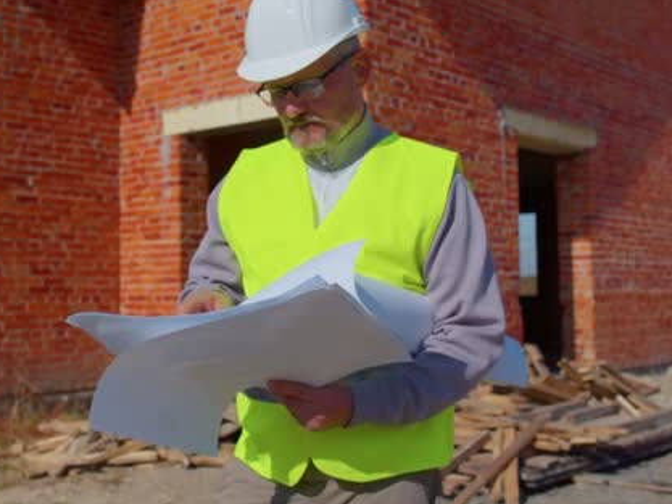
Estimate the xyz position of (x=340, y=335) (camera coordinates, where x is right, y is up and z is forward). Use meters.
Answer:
(0.01, -0.14, 1.63)

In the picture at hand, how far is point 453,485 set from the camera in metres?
5.86

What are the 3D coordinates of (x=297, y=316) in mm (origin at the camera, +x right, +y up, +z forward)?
(-63, -105, 1583)

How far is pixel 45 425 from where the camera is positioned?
296 inches

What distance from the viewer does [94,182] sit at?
336 inches

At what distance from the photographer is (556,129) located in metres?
9.55

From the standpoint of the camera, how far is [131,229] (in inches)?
338

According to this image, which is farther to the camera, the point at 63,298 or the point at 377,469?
the point at 63,298

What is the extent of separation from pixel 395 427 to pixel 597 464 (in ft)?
16.8

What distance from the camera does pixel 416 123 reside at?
7.66 meters

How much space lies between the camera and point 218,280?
211cm

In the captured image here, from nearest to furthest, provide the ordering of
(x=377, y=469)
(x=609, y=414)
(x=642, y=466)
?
1. (x=377, y=469)
2. (x=642, y=466)
3. (x=609, y=414)

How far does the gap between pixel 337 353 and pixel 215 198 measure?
645 millimetres

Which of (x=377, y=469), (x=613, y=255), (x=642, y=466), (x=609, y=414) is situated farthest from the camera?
(x=613, y=255)

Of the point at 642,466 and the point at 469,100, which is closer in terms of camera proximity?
the point at 642,466

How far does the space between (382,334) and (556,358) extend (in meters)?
11.8

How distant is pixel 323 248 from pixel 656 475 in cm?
540

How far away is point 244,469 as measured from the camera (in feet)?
6.57

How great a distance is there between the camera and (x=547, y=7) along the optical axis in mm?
9556

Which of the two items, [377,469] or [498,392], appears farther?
[498,392]

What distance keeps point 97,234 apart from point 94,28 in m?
1.87

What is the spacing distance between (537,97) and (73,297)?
4732mm

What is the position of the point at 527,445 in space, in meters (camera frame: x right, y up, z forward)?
(1.22, -1.23, 6.25)
